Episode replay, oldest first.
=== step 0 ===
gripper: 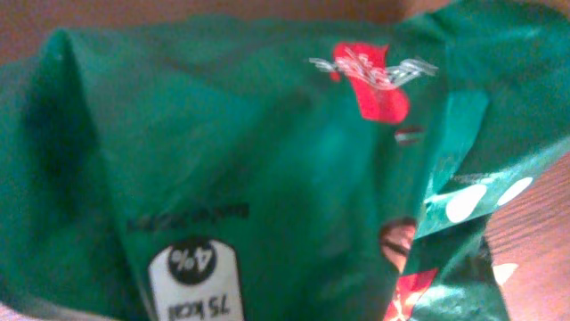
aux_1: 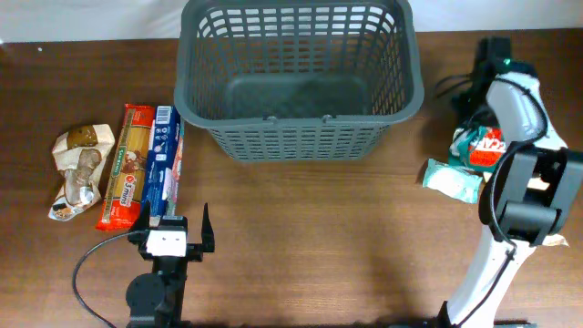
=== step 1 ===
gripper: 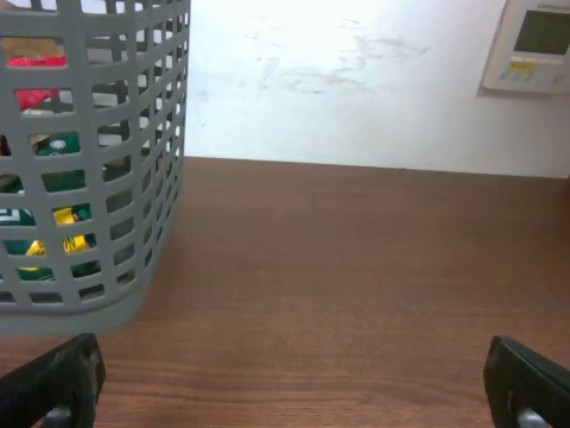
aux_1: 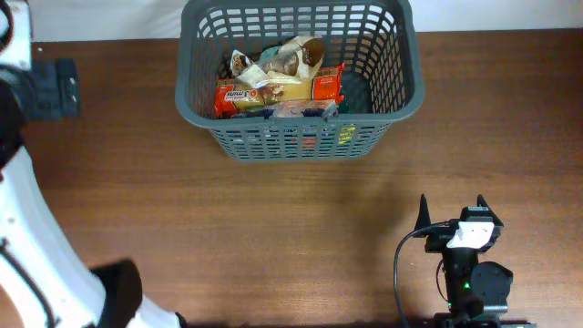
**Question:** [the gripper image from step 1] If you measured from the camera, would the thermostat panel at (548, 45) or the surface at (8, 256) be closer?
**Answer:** surface at (8, 256)

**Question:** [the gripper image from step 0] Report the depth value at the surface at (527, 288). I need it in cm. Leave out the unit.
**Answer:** 23.6

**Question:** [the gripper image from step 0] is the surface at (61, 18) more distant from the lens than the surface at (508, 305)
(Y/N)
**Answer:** N

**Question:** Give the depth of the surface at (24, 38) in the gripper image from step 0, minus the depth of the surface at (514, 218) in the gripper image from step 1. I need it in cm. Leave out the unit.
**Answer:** -41.5

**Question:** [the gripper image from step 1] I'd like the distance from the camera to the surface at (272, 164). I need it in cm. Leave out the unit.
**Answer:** 61.6

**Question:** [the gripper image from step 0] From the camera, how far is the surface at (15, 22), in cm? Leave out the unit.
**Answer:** 10.9

